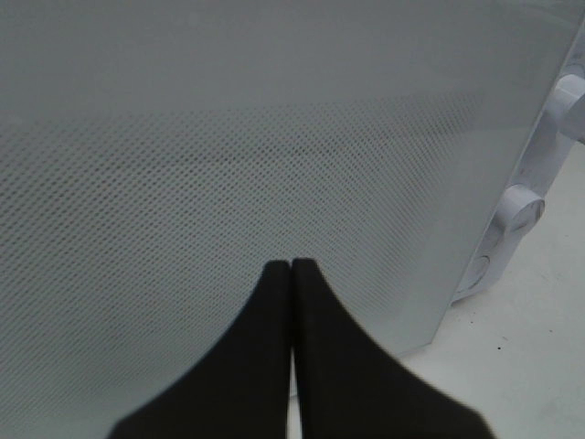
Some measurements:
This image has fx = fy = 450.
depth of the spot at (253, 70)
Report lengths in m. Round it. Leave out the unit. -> 0.15
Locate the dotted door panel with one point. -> (229, 137)
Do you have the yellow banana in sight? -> nope
